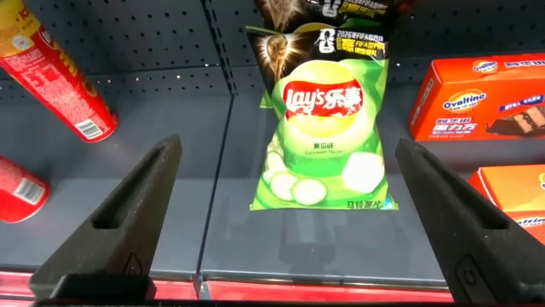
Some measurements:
Question: Would you say the surface at column 149, row 102 lies more than 66 centimeters from where the camera is?
Answer: No

Question: Which one is less deep in the scene, the surface at column 120, row 147 or the surface at column 323, row 181? Tell me briefly.
Answer: Closer: the surface at column 323, row 181

Question: Identify the one closer to the camera: the surface at column 239, row 182 or the surface at column 373, row 127. Answer in a sentence.
Answer: The surface at column 373, row 127 is closer.

Question: From the camera, how far is the surface at column 57, row 262? A rough figure will do. Tell me briefly.
Answer: Around 6 centimeters.

Question: Estimate, in the real 3D scene, the distance from the surface at column 57, row 262 to the surface at column 149, row 102. A rough figure will do. Answer in a sentence.
Answer: The distance is about 47 centimeters.

Question: Looking at this photo, what's the depth of the surface at column 289, row 70? A rough figure will do. Tell me briefly.
Answer: 27 centimeters from the camera.

